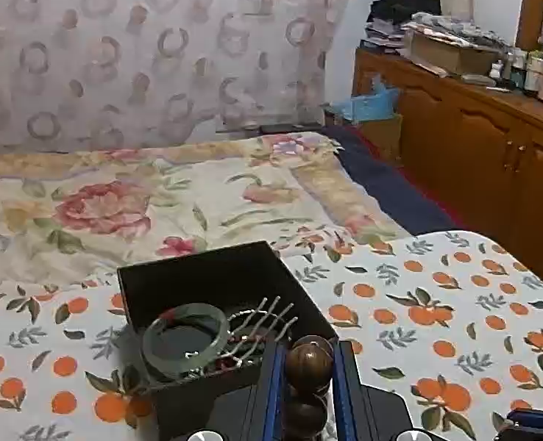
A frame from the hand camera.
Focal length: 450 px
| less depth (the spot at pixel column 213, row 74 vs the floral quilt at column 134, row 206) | floral quilt at column 134, row 206 |
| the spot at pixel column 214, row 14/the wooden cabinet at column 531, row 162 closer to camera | wooden cabinet at column 531, row 162 |
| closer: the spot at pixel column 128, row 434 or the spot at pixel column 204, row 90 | spot at pixel column 128, row 434 |
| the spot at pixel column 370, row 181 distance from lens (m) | 1.32 |
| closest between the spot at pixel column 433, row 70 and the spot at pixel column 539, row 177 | spot at pixel column 539, row 177 |
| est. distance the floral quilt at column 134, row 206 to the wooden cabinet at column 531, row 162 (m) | 1.30 |
